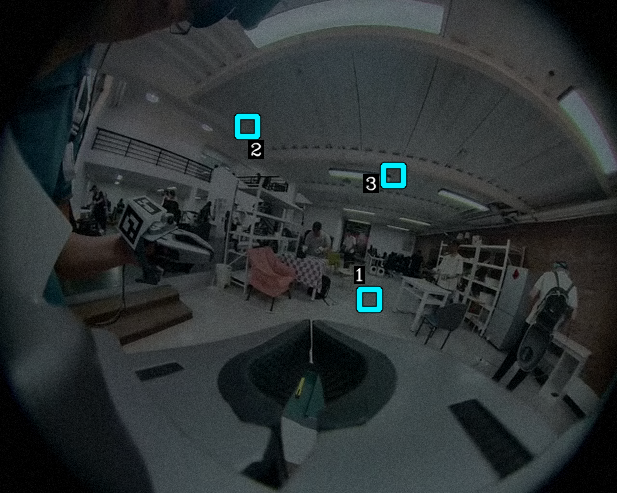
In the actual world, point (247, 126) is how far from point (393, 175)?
Around 3.68 meters.
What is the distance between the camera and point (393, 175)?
Around 3.33 meters.
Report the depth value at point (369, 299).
Around 3.80 meters.
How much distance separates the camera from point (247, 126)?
Around 2.31 meters.
